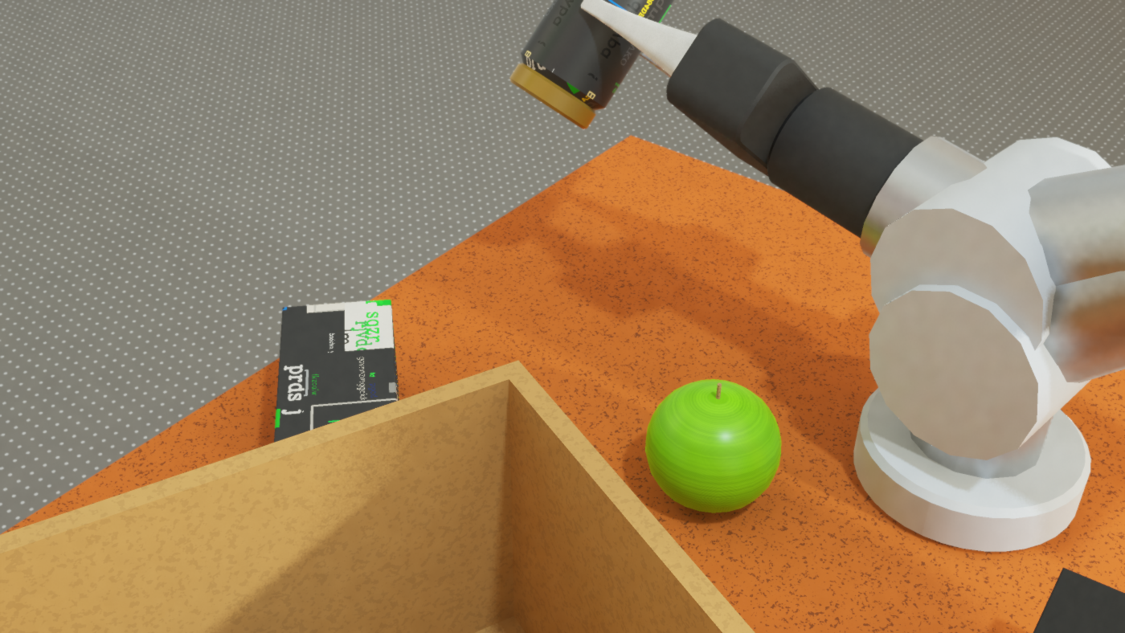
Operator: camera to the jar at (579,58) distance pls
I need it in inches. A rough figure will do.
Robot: 32 in
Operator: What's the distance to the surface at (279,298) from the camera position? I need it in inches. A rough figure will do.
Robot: 84 in
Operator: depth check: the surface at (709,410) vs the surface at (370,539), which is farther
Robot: the surface at (709,410)
